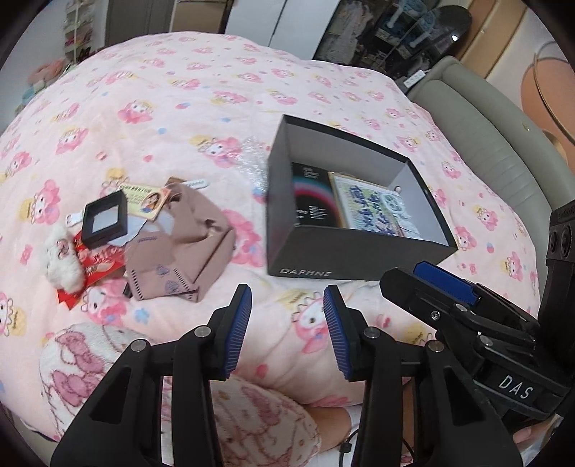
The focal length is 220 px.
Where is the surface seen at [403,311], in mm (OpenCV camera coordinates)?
(166, 111, 267)

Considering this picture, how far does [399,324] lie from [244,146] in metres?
0.394

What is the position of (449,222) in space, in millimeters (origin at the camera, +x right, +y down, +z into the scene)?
(456, -31, 492)

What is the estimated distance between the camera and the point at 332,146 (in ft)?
1.275

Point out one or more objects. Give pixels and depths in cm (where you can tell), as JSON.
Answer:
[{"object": "grey padded headboard", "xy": [485, 119]}, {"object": "pink cartoon-print quilt", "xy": [180, 108], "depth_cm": 39.3}, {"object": "white fluffy plush toy", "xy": [63, 259]}, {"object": "portrait", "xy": [147, 202], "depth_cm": 25.2}, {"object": "red printed packet", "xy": [93, 266]}]

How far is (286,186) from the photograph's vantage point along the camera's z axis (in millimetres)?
251

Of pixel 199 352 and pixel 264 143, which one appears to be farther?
pixel 264 143

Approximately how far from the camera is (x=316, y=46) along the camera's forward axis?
1.336m

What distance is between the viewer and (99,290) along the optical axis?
18.5 centimetres

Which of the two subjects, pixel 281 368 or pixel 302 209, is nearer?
pixel 281 368

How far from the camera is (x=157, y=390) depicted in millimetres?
50

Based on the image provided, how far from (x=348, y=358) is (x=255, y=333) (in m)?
0.180

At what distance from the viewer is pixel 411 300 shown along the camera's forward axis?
3.73 inches

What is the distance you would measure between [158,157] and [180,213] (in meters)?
0.144

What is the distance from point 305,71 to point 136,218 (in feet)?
2.883

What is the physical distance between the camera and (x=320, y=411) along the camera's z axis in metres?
0.205

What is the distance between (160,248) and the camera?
0.233 metres

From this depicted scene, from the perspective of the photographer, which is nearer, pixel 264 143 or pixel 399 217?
pixel 399 217
